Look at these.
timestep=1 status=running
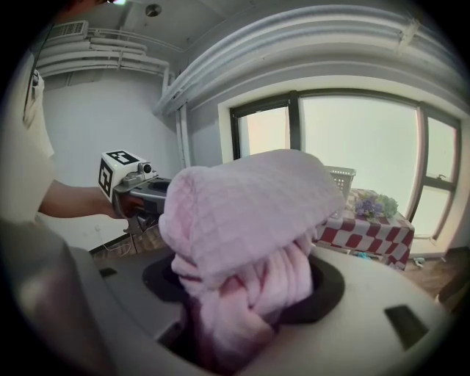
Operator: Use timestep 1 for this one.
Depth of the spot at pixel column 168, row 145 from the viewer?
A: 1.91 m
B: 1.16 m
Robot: A: 1.91 m
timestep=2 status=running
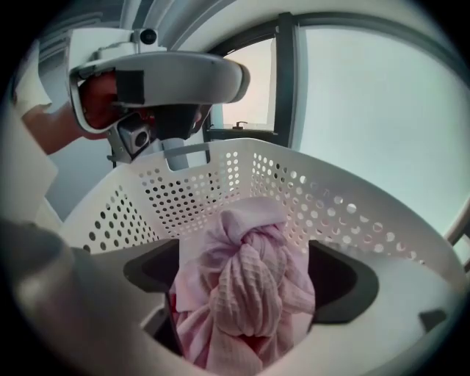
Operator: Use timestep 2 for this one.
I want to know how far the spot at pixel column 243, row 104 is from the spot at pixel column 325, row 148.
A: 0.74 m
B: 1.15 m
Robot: A: 0.74 m
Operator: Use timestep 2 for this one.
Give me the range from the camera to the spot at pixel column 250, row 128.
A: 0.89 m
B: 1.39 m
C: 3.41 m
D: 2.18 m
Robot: A: 0.89 m
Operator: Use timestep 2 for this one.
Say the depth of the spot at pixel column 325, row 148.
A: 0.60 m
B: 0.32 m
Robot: A: 0.60 m
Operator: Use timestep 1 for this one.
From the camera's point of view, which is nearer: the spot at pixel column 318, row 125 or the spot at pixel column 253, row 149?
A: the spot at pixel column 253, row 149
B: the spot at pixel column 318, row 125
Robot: B: the spot at pixel column 318, row 125
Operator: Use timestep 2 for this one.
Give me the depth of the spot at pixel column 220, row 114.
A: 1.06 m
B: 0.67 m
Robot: A: 1.06 m
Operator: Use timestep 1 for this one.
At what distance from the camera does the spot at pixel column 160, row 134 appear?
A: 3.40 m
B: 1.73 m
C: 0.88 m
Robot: B: 1.73 m
